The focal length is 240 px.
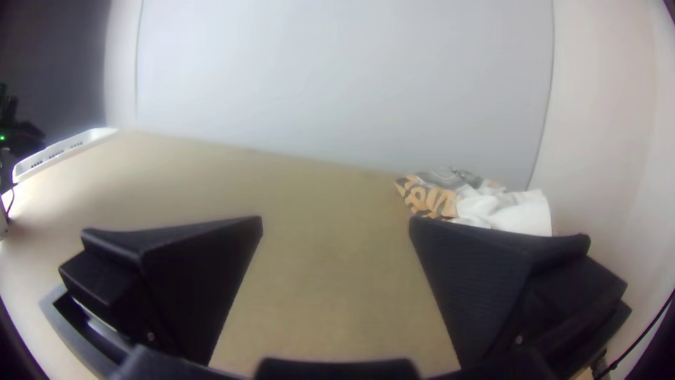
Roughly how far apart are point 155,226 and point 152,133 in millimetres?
616

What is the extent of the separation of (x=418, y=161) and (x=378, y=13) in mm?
469

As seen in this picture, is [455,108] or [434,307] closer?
[434,307]

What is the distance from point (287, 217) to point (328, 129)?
449 millimetres

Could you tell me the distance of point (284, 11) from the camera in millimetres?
661

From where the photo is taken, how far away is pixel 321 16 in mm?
646

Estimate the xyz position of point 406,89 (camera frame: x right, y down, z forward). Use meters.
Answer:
(0.199, -0.210, 0.669)

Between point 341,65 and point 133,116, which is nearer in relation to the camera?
point 341,65

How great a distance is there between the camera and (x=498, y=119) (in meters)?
0.626

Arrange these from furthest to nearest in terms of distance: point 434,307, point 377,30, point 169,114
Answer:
point 169,114, point 377,30, point 434,307

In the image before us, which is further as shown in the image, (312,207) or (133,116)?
(133,116)

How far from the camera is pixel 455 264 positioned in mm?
71

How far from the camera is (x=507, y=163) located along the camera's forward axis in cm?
65.8

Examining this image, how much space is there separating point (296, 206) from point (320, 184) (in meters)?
0.095

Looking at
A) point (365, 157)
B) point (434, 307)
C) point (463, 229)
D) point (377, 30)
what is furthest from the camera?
point (365, 157)

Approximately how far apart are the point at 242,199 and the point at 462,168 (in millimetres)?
643

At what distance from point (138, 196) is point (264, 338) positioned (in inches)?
13.55

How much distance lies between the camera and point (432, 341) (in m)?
0.167

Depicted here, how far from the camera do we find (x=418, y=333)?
17.9 centimetres

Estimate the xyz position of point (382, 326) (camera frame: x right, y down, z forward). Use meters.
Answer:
(0.042, 0.157, 0.188)

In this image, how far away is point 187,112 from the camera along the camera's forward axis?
0.879 metres

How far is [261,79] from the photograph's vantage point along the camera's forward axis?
755 millimetres

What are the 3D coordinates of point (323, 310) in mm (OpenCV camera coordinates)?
(-15, 145, 203)
